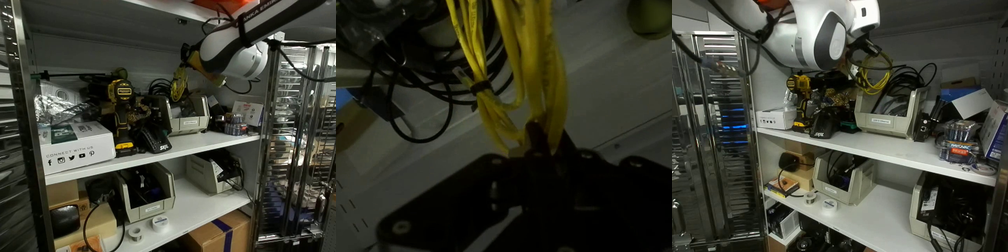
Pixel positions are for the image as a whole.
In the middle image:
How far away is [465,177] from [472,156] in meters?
0.367

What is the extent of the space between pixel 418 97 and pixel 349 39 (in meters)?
0.167

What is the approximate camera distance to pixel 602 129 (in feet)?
1.480

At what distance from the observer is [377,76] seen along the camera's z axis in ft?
1.081

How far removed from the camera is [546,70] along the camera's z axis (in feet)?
0.467

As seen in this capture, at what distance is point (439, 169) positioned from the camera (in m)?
0.478

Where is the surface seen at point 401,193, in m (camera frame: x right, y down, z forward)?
(-0.178, 0.118, 0.492)

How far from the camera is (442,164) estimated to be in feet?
1.561

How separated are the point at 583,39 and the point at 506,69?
116mm

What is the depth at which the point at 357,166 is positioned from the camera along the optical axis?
0.476m

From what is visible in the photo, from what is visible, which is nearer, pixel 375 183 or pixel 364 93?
pixel 364 93

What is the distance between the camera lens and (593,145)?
457 mm

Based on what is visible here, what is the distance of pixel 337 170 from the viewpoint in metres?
0.479

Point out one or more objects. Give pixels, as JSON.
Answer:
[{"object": "cable", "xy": [532, 55]}]

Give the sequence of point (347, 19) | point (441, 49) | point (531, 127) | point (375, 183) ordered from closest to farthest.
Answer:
point (531, 127)
point (347, 19)
point (441, 49)
point (375, 183)

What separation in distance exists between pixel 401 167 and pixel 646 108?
1.309ft

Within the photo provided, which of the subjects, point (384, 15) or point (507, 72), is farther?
point (507, 72)

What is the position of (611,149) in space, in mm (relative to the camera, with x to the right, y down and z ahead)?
(166, 36, 457)
